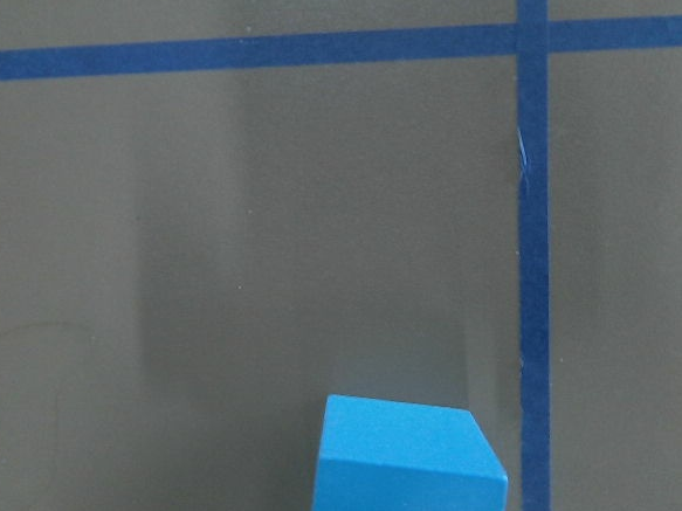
Tell me the distance from the camera to point 564,335. Answer: 18.7 cm
Guess how far point 463,214 is from the lens. Answer: 18.4 cm
How far does point 64,402 lie from the point of view of this shot? Answer: 19.3 cm
